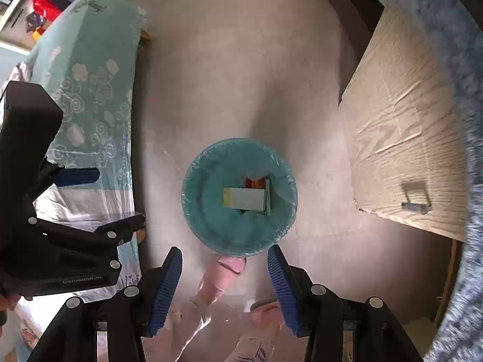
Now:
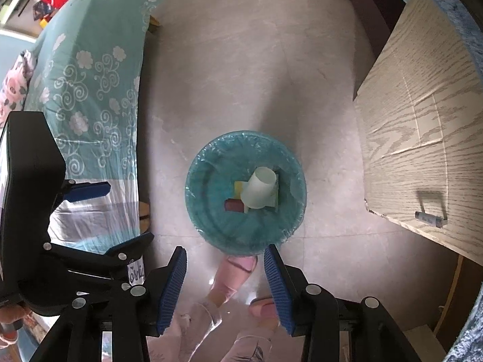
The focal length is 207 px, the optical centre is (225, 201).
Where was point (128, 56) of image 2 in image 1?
[121, 69]
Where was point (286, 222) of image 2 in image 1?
[279, 222]
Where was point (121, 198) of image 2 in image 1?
[118, 208]
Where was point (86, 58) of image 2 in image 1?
[81, 71]
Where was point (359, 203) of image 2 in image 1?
[349, 202]
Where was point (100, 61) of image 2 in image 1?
[95, 74]
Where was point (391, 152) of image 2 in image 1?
[375, 150]
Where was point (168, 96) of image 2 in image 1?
[160, 108]
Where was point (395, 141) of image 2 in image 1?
[379, 140]
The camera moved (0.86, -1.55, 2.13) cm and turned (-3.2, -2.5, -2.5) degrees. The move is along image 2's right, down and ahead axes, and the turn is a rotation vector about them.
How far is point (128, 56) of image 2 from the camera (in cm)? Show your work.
In image 1: (121, 69)
Lens distortion: too large to triangulate
Depth ≈ 54.4 cm
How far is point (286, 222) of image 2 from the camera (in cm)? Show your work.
In image 1: (279, 222)
Lens distortion: small
With the camera's turn undone = (279, 222) rotated by (3.2, 2.5, 2.5) degrees = (288, 213)
Shift in y = 213 − 222 = -9 px, too small to triangulate
Depth ≈ 39.0 cm
